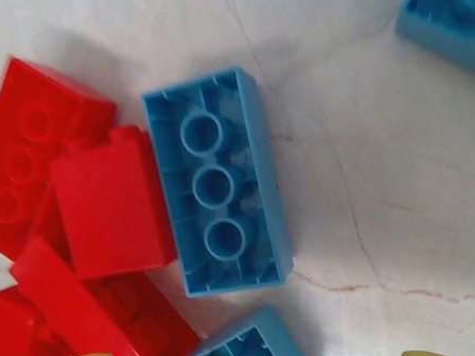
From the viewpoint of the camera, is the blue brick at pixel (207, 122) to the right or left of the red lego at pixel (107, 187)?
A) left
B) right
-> B)
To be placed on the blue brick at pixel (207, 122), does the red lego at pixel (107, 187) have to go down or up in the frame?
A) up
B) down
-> A)
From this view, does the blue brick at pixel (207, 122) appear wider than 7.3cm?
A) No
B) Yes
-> A)
